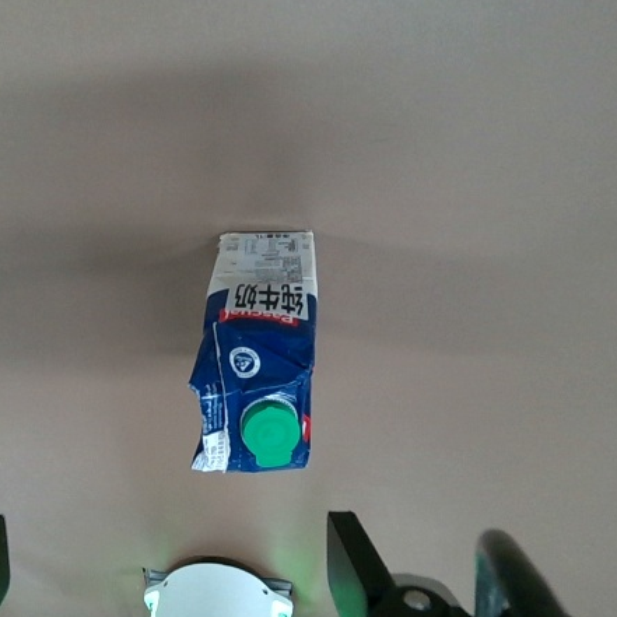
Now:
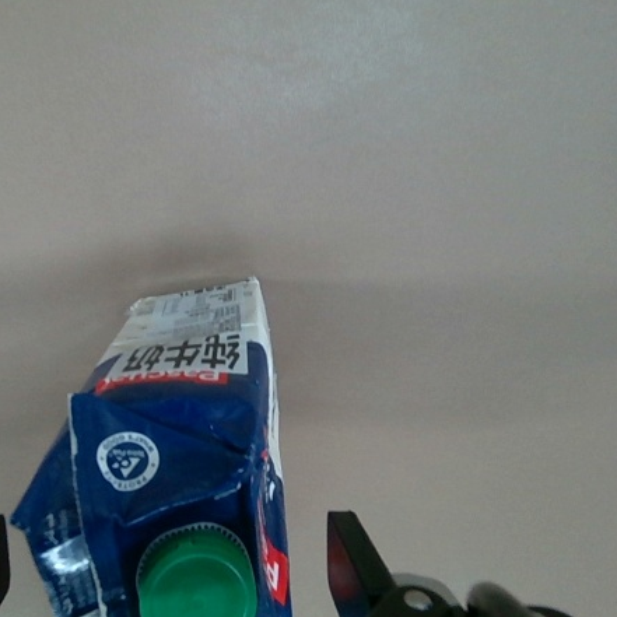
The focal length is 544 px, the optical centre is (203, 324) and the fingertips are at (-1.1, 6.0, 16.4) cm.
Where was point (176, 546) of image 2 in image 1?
[265, 408]
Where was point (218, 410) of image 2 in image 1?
[293, 343]
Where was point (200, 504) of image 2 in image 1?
[278, 389]
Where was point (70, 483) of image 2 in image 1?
[217, 370]
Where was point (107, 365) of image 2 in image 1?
[220, 296]
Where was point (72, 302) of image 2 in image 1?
[176, 228]
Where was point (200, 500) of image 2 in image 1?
[279, 387]
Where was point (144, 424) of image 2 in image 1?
[253, 344]
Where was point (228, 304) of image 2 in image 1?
[292, 254]
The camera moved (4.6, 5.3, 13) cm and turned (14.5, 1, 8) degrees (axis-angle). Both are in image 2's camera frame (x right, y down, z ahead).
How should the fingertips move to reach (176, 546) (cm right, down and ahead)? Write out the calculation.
Match in image 1: (265, 408)
Lens distortion: small
Corrected for the turn = (265, 408) rotated by (-14.5, -1, -8) degrees = (282, 547)
Parallax in x = 282 - 176 = 106 px
Pixels from centre = 282 - 203 = 79 px
Depth = (focal length * move right - pixels from centre * move ahead) / parallax = (544 * 4.6 - 79 * 13) / 106 = (2502.4 - 1027) / 106 = 1475.4 / 106 = 13.9 cm
Right of the camera = (x - centre x) * depth / focal length = (176 - 203) * 13.9 / 544 = -0.7 cm
Down from the camera = (y - centre y) * depth / focal length = (546 - 324) * 13.9 / 544 = 5.7 cm
From the fingertips = (right, down, depth) - fingertips = (-0.7, 5.7, 13.9) - (-1.1, 6.0, 16.4) = (0.4, -0.3, -2.5) cm
Between the fingers? yes
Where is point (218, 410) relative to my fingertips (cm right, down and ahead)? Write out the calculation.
Match in image 1: (293, 343)
Lens distortion: small
Corrected for the turn = (293, 343) rotated by (-14.5, -1, -8) degrees = (298, 472)
Parallax in x = 298 - 218 = 80 px
Pixels from centre = 298 - 203 = 95 px
Depth = (focal length * move right - pixels from centre * move ahead) / parallax = (544 * 4.6 - 95 * 13) / 80 = (2502.4 - 1235) / 80 = 1267.4 / 80 = 15.8 cm
Right of the camera = (x - centre x) * depth / focal length = (218 - 203) * 15.8 / 544 = 0.4 cm
Down from the camera = (y - centre y) * depth / focal length = (410 - 324) * 15.8 / 544 = 2.5 cm
From the fingertips = (right, down, depth) - fingertips = (0.4, 2.5, 15.8) - (-1.1, 6.0, 16.4) = (1.5, -3.5, -0.6) cm
Between the fingers? no
